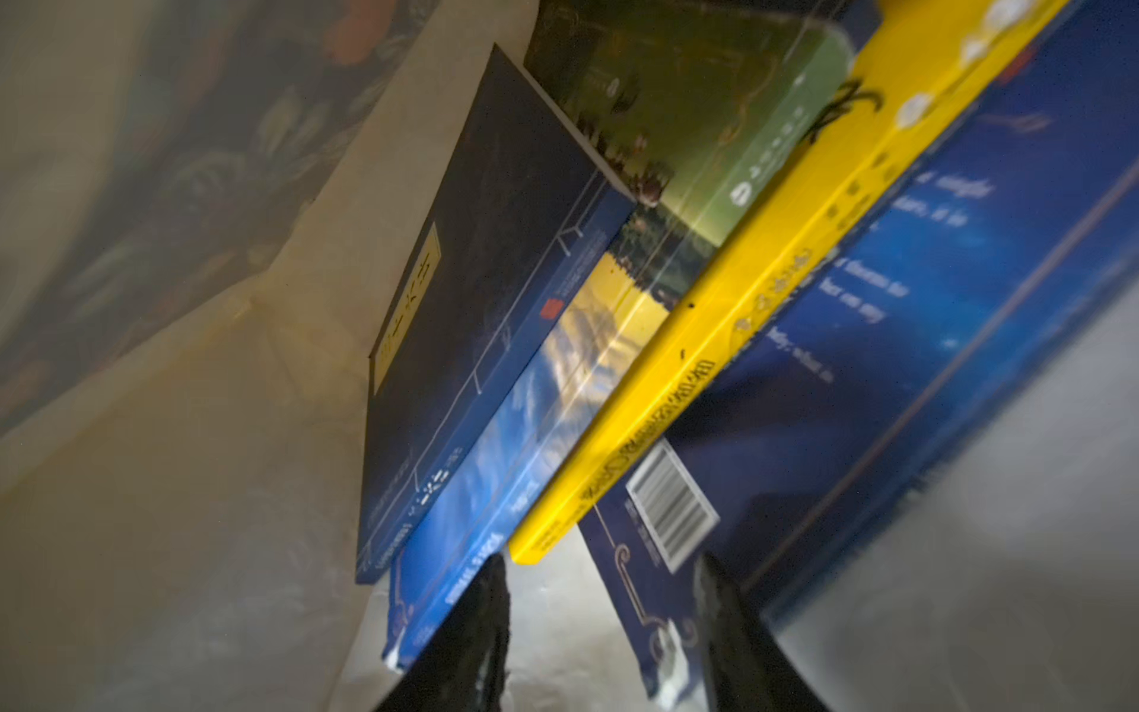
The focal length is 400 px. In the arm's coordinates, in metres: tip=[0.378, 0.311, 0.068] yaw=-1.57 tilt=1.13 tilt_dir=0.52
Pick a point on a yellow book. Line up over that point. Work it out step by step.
Yellow book: pixel (707, 321)
Going straight down, the gripper lands at: (664, 571)
Error right in the image ≈ 0.039 m
Error up in the image ≈ 0.048 m
Image right, in the arm's axes = (cos(yaw), sin(yaw)) = (cos(-1.57), sin(-1.57)) = (0.001, -1.000)
Image up, in the arm's axes = (-sin(yaw), cos(yaw)) = (1.000, 0.001)
Move = error right × image right + error up × image up = 0.039 × (0.001, -1.000) + 0.048 × (1.000, 0.001) = (0.048, -0.039) m
New position = tip + move = (0.378, 0.311) + (0.048, -0.039) = (0.426, 0.272) m
Length of the move = √(0.048² + (-0.039)²) = 0.062 m
Lined up before moving (within 0.02 m)? 0.062 ≥ 0.02, so no
